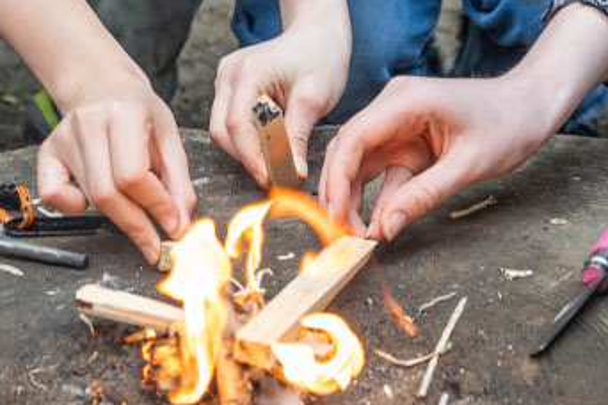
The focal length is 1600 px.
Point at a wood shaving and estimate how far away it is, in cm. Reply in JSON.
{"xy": [441, 347], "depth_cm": 89.9}
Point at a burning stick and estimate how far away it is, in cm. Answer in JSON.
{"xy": [301, 299], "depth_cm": 89.5}
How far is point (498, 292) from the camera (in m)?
0.933
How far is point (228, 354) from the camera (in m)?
0.874
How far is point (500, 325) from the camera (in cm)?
90.7
